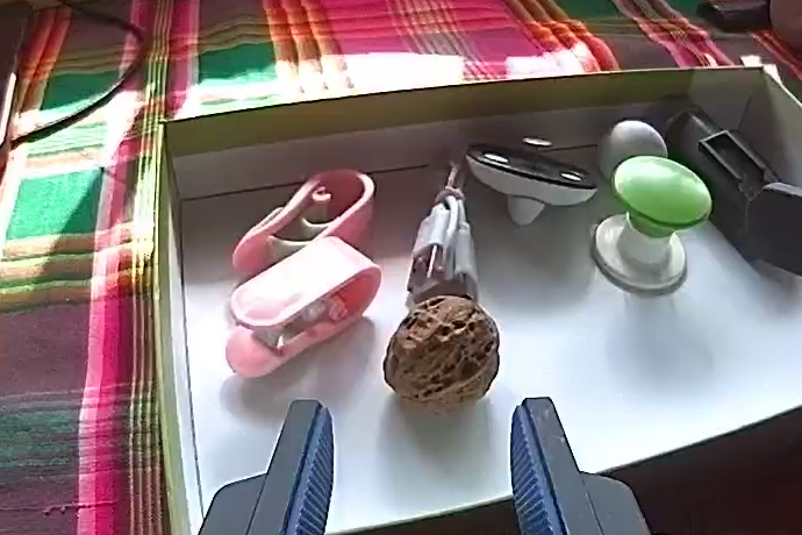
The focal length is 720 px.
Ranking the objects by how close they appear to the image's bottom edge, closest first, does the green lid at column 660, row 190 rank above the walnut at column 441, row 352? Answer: No
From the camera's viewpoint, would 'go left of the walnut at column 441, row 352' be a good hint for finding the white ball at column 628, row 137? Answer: No
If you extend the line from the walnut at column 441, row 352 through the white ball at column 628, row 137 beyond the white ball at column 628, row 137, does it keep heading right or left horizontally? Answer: Right
